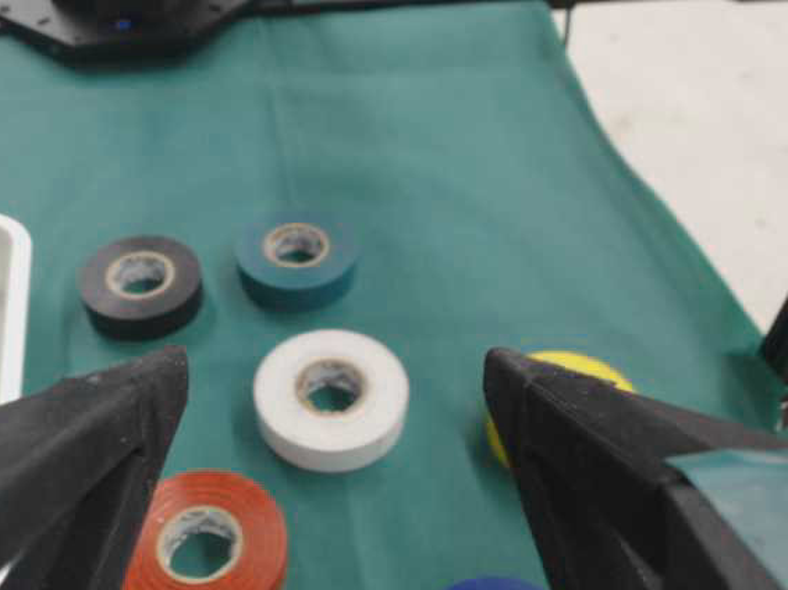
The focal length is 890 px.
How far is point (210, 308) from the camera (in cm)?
50.1
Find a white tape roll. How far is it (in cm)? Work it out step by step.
Pixel: (344, 439)
Endpoints: (255, 400), (407, 400)
Span in the image = 407 - 255 = 152 px
Physical span ≈ 7.4 cm
Distance from the camera = focal length × physical span / span in the image = 890 × 7.4 / 152 = 43.3 cm
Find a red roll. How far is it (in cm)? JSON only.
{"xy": [195, 501], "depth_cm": 39.4}
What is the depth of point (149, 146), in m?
0.601
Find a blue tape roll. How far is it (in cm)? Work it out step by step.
Pixel: (297, 258)
Endpoints: (237, 262), (355, 262)
Span in the image = 355 - 237 = 118 px
Physical span ≈ 6.7 cm
Distance from the camera = focal length × physical span / span in the image = 890 × 6.7 / 118 = 50.5 cm
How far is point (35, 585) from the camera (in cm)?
12.7
